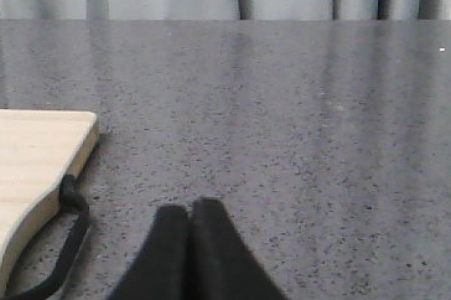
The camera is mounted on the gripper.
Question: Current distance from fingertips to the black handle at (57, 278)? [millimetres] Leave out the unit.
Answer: 160

